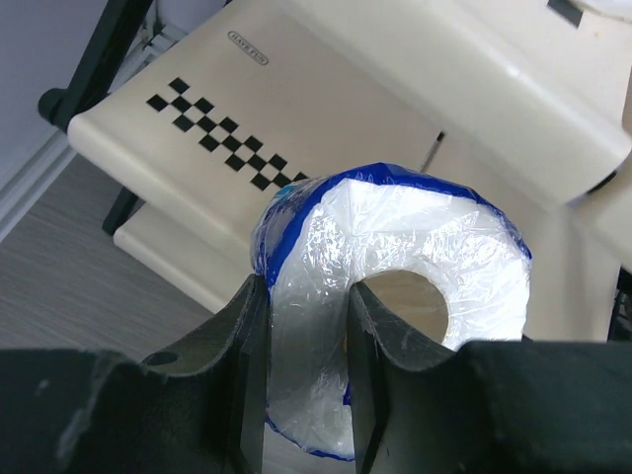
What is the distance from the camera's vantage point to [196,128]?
0.295 metres

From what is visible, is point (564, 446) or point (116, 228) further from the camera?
point (116, 228)

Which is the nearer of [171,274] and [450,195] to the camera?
[450,195]

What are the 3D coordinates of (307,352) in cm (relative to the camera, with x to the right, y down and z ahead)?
(-0.3, 4.0, 13.6)

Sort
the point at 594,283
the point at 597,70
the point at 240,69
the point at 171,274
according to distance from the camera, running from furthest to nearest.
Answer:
the point at 171,274
the point at 594,283
the point at 240,69
the point at 597,70

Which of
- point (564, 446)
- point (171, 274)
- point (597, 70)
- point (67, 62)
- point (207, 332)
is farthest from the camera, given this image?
point (67, 62)

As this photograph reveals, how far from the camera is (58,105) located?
0.890 ft

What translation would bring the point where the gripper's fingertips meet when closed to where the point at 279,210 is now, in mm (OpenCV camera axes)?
(-11, -29, 2)

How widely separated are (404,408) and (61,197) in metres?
0.518

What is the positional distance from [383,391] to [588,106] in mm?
91

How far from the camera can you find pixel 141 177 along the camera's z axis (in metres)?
0.271

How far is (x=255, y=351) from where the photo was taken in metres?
0.110

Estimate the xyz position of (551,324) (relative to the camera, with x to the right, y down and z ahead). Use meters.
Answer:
(0.208, 0.076, 0.341)

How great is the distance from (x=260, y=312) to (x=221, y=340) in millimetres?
36

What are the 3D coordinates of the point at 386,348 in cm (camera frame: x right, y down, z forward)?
(1.4, 2.2, 8.0)

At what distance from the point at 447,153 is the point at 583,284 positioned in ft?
0.596

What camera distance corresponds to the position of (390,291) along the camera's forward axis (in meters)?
0.141

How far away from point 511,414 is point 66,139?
0.585m

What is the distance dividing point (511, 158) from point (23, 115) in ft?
1.795

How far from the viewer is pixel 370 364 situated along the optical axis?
92mm

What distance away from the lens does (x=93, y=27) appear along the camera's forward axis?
0.499 meters

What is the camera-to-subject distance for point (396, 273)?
5.46 inches

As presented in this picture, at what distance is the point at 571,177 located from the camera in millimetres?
106

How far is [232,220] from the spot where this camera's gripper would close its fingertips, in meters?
0.143

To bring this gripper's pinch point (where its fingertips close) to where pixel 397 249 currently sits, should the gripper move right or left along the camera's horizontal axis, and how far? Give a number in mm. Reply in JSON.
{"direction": "right", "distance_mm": 32}

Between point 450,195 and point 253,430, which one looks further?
point 450,195

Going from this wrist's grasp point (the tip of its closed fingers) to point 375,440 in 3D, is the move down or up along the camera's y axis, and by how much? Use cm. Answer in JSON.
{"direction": "down", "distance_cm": 2.9}
